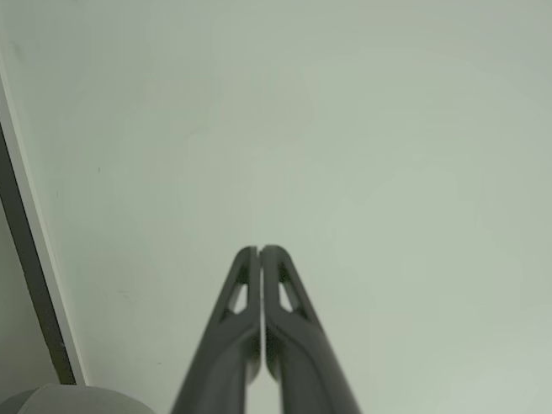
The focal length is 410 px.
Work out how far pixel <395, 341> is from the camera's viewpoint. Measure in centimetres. about 90.7 centimetres
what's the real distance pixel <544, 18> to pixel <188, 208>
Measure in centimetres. about 64.5 centimetres
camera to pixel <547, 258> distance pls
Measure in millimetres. about 818 millimetres
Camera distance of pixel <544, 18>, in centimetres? about 63.9 centimetres
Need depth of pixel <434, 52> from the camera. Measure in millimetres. about 659 millimetres
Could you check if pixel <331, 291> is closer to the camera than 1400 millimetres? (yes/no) yes
